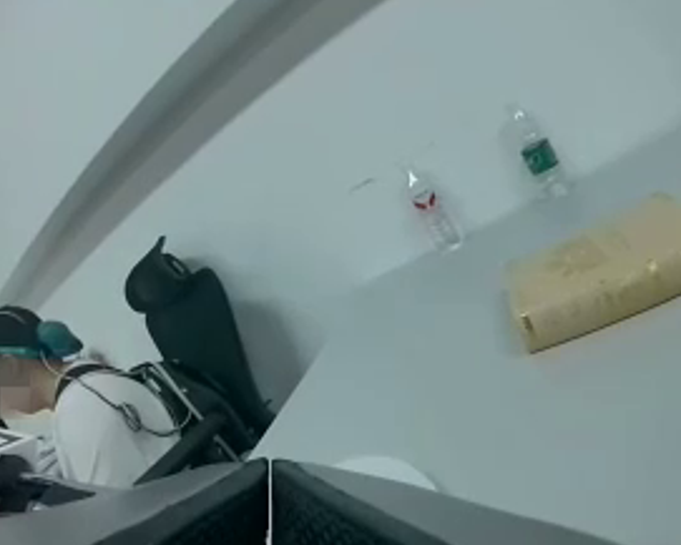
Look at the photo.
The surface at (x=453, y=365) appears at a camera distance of 16.6 in.
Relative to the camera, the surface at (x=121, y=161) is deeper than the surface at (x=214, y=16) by 12.8 in.
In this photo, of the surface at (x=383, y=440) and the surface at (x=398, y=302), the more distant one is the surface at (x=398, y=302).
